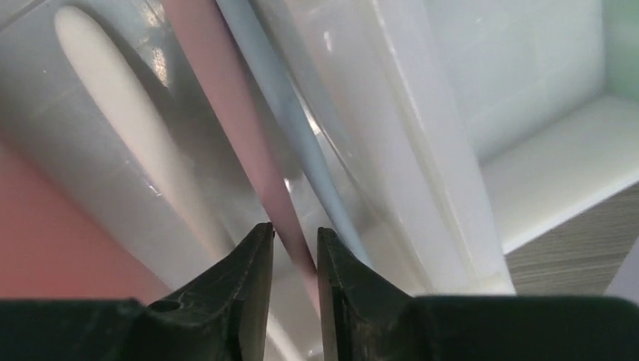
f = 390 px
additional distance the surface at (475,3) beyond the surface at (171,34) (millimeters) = 21
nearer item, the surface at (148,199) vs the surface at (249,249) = surface at (249,249)
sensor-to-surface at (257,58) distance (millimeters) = 109
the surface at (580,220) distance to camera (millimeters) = 233
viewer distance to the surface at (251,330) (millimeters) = 102
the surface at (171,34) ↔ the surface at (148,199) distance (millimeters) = 65
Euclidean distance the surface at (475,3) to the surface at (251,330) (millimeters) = 138
